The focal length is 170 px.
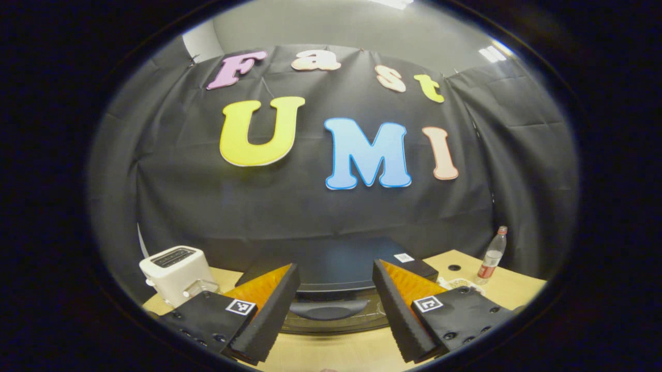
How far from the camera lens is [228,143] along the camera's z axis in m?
0.528

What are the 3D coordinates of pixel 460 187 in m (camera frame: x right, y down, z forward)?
(0.670, -0.007, 0.673)

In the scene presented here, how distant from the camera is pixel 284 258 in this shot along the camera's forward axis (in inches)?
13.44

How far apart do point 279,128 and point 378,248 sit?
1.869ft

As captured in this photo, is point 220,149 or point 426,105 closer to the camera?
point 220,149

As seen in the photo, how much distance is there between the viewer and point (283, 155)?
565mm

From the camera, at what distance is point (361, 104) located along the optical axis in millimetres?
654

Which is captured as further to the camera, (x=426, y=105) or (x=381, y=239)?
(x=426, y=105)

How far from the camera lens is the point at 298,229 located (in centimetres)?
56.4

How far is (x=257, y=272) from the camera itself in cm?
25.6

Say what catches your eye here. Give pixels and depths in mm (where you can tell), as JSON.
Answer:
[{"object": "white toaster", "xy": [176, 274]}, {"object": "closed black electric oven", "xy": [336, 269], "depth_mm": 287}, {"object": "plastic bottle", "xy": [491, 256]}]

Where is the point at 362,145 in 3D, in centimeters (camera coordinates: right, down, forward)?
(12.5, -19.5, 63.0)

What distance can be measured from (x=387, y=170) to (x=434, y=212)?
31.6 cm

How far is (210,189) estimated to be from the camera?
1.660ft

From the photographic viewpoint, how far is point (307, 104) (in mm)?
608

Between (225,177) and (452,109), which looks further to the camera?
(452,109)

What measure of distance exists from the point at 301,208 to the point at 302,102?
1.606ft

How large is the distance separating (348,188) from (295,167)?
0.211 meters
